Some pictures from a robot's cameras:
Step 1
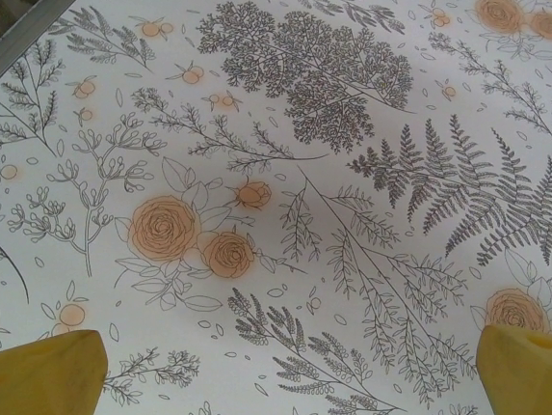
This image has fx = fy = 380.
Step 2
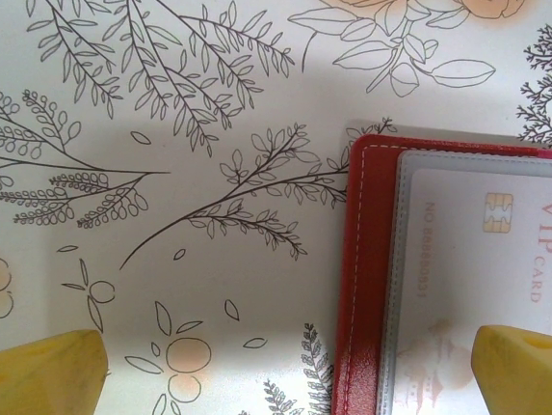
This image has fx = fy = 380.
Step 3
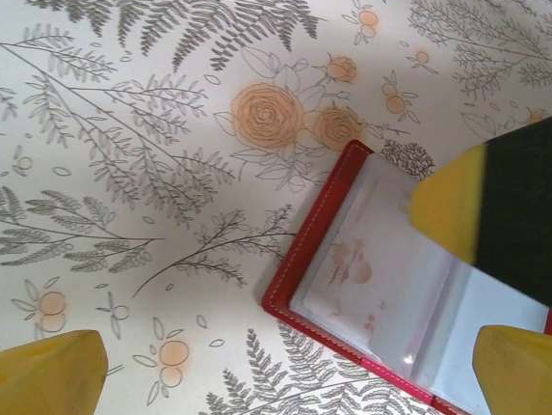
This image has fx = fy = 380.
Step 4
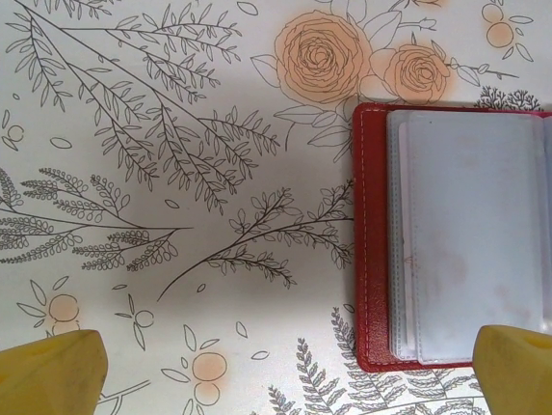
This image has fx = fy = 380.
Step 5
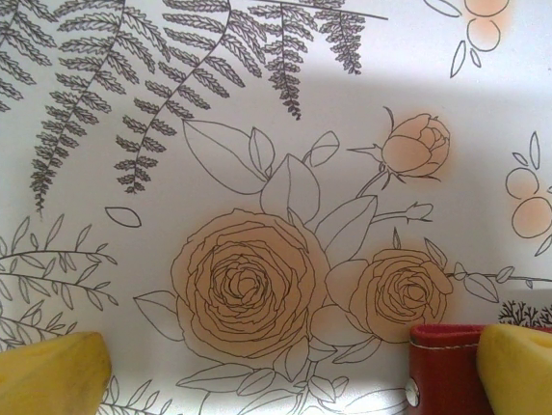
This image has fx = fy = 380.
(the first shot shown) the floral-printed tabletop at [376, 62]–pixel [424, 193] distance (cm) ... 10.3
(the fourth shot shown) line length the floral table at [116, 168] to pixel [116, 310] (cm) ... 5.3
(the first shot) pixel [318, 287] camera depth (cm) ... 21.6
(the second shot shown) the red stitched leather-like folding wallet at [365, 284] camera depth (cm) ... 10.7
